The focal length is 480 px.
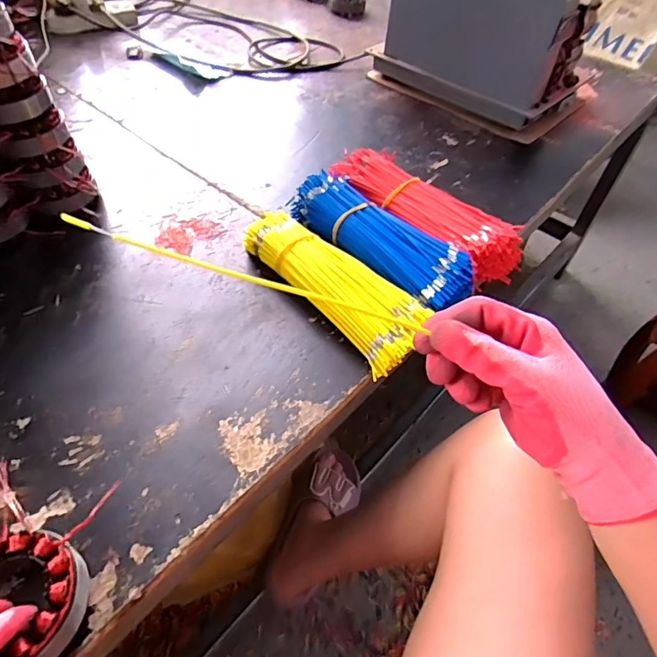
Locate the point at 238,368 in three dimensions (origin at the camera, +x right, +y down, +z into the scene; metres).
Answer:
(-0.089, 0.039, 0.479)

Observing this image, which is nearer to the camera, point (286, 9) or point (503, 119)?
point (503, 119)

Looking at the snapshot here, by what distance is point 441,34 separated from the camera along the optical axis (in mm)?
797

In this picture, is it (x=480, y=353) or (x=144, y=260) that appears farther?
(x=144, y=260)

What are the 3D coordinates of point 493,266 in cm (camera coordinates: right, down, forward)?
(19.8, -7.5, 58.0)

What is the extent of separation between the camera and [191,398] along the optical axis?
1.495 ft

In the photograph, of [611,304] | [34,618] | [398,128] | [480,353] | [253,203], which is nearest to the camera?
[480,353]

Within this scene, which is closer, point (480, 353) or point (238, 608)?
point (480, 353)

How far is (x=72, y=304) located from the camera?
0.527m

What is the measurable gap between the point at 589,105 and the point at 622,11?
0.956 metres

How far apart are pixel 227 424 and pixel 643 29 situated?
180.2cm

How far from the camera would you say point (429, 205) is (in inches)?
23.75

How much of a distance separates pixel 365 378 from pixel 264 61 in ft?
2.471

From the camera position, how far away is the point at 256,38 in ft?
3.397

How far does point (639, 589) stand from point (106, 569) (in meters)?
0.351

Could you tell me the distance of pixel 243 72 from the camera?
0.908 m

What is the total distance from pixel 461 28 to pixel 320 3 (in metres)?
0.548

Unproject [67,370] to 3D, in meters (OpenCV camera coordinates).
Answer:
(-0.254, 0.041, 0.473)

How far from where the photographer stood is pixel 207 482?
0.401 m

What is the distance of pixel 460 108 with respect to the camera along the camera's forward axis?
0.851m

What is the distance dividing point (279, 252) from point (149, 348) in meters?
0.172

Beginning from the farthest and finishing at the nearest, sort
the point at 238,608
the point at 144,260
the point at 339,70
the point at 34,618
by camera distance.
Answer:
the point at 339,70 → the point at 238,608 → the point at 144,260 → the point at 34,618

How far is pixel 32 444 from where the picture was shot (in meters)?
0.419
